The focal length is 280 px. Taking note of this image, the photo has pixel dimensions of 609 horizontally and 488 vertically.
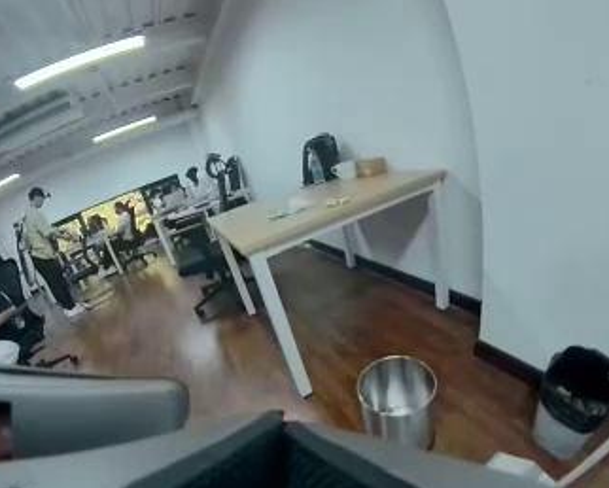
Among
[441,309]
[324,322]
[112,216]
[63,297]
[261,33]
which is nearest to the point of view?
[441,309]

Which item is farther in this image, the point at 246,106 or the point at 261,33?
the point at 246,106

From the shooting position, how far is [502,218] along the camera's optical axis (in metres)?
0.868

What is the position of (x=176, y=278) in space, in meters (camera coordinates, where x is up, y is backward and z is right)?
(-0.420, -3.258, -1.559)

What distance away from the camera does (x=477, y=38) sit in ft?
2.280

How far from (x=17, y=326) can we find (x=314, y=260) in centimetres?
253.0

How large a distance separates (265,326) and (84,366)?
1628 millimetres

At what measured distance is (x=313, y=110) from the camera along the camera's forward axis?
204.1cm

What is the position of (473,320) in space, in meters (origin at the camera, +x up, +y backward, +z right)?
(-0.383, -1.341, 0.880)

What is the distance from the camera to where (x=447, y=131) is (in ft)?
3.888

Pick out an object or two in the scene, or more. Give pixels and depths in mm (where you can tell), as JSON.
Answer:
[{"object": "round silver trash can", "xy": [394, 400], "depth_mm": 935}, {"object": "black bin", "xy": [581, 392]}]

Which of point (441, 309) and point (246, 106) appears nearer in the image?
point (441, 309)

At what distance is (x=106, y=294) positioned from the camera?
346.7 centimetres

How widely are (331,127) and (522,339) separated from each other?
5.449 feet

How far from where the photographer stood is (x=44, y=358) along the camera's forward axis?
2099 millimetres

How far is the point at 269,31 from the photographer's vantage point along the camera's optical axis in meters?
2.056

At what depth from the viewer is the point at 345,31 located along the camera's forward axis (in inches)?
56.05

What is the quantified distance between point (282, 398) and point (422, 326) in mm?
808
